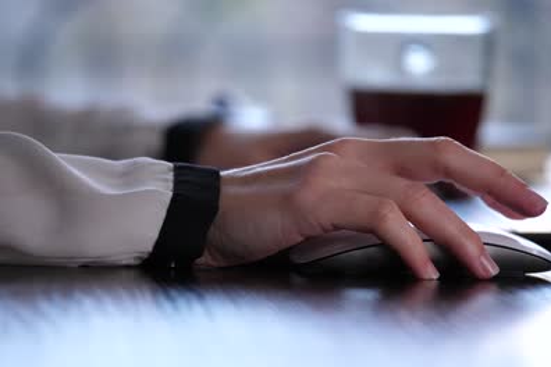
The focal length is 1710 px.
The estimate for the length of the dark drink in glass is 3.3 inches.
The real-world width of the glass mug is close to 2.9 inches.
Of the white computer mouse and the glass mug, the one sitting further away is the glass mug.
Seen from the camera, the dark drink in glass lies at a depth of 42.8 inches.
